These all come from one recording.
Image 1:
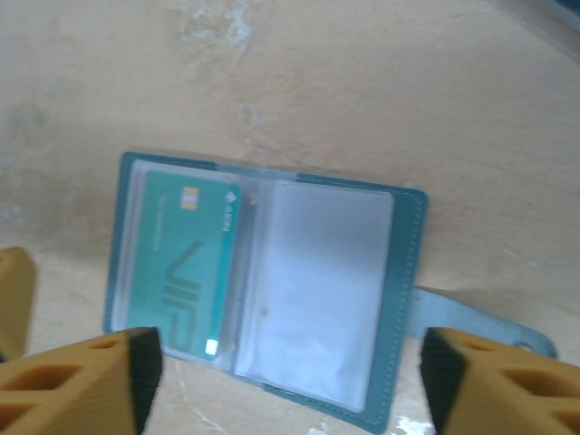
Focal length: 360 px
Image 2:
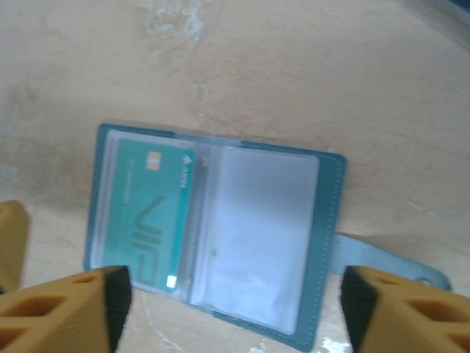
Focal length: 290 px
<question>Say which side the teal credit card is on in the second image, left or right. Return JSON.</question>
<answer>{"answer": "left"}</answer>
